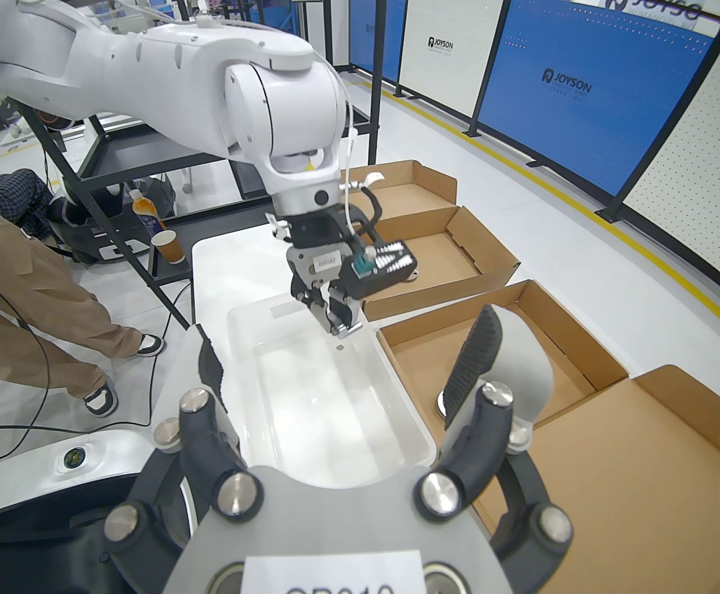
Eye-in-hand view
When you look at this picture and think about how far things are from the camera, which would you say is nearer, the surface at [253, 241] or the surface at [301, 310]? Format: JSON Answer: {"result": "surface at [301, 310]"}
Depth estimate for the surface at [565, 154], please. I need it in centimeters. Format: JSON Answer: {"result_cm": 185.3}
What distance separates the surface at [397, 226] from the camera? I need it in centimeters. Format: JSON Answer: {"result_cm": 64.8}
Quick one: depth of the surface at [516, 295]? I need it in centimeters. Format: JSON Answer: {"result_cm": 51.8}
